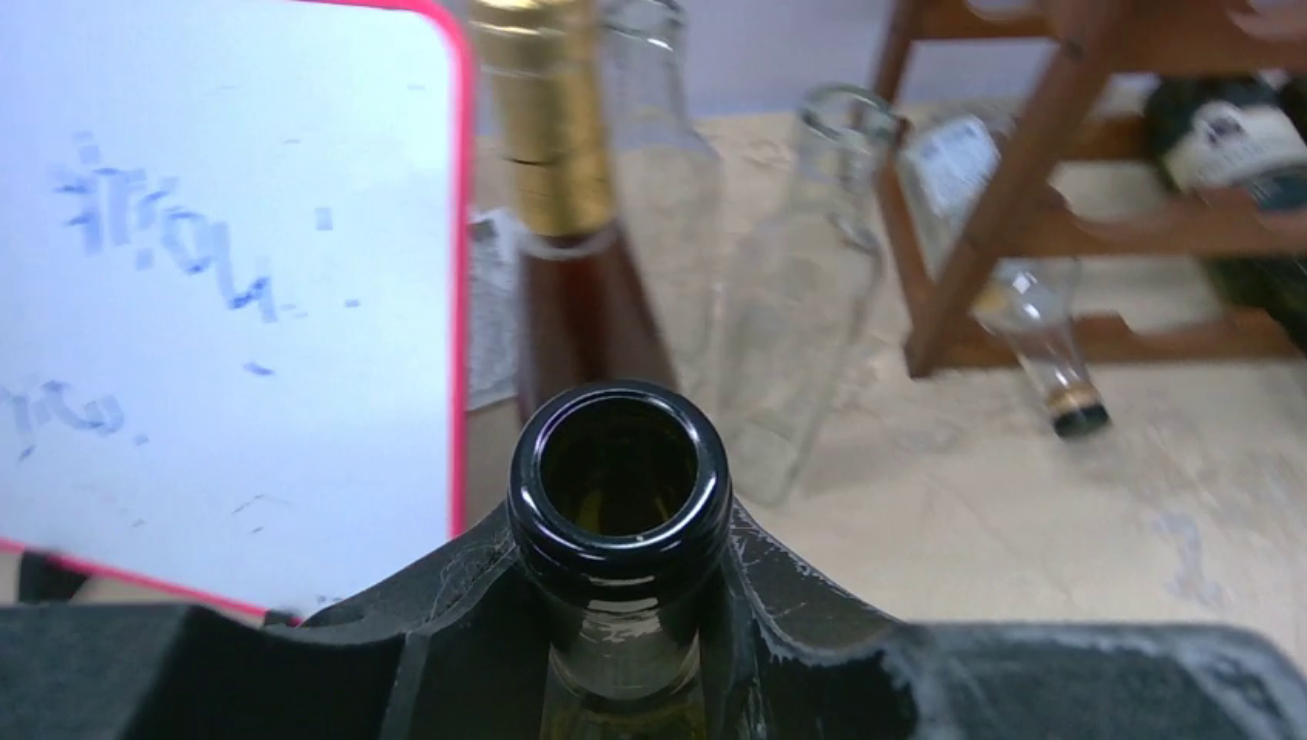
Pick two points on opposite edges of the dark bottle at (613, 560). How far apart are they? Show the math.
True size ≈ 2.7 cm
Opposite edges: (521, 560), (719, 560)
Size in pixels = 719 − 521 = 198 px
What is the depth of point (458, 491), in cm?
29.9
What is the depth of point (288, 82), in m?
0.258
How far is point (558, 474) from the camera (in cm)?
10.2
